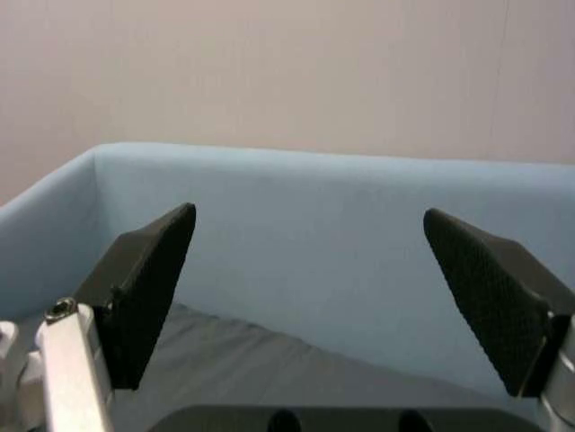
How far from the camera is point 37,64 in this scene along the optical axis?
113.9 cm

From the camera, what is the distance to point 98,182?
3.255ft

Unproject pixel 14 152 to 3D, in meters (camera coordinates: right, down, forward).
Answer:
(-1.233, -0.223, 1.309)

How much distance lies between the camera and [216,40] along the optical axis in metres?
0.857

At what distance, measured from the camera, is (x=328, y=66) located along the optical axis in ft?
2.520

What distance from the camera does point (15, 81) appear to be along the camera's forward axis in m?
1.204

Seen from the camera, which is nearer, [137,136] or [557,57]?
[557,57]

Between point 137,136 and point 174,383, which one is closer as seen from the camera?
point 174,383

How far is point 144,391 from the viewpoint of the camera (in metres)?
0.553

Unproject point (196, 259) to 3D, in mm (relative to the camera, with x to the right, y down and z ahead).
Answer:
(-272, 96, 888)

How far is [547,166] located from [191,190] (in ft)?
2.812

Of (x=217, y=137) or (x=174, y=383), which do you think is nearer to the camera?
(x=174, y=383)

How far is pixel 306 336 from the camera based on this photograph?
79.2 cm

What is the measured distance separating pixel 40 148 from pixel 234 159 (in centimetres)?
101.6

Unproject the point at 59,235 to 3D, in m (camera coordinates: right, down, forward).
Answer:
(-0.700, 0.040, 0.890)

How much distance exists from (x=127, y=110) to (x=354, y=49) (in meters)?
0.802

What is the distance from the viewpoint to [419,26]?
67.6cm

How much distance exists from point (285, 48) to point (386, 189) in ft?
1.315

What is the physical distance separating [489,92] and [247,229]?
0.641 metres

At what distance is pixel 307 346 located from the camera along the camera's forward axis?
68.5cm

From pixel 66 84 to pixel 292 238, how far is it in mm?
1028
